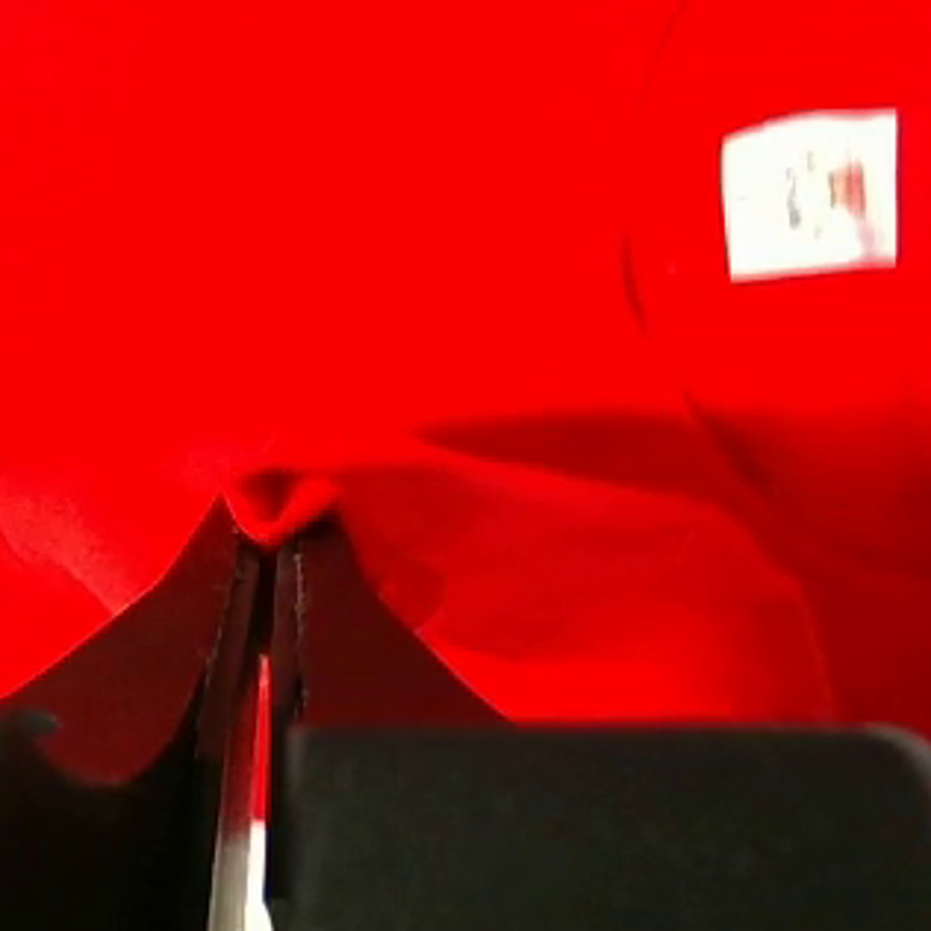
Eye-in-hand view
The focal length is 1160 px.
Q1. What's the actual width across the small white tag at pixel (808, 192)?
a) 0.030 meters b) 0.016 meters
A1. a

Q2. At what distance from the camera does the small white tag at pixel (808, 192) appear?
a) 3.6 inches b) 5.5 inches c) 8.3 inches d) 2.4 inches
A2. c

